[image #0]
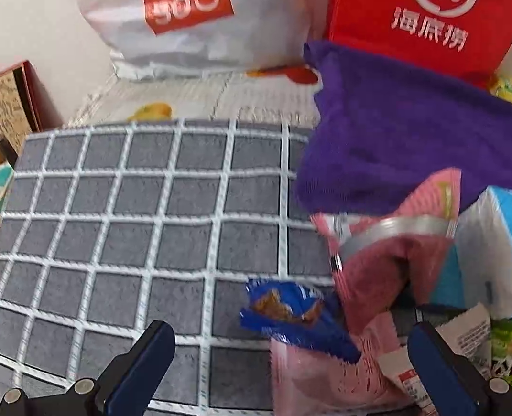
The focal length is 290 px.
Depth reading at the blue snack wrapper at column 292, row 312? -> around 129 millimetres
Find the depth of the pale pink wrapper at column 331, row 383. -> around 120 millimetres
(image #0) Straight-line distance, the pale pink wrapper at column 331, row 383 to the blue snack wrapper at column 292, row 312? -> around 42 millimetres
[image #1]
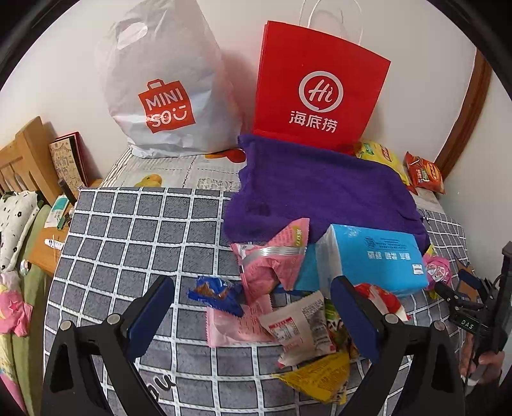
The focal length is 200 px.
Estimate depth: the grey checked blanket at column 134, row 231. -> around 242 millimetres
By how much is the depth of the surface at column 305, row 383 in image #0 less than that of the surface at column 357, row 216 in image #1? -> 187 millimetres
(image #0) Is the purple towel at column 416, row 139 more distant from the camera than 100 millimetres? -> yes
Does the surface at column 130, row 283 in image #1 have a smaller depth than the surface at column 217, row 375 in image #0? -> no
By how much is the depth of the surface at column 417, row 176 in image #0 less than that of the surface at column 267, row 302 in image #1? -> 27 millimetres
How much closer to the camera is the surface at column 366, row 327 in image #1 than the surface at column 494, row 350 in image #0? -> 41 millimetres
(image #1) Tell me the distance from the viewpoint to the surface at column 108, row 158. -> around 503 millimetres
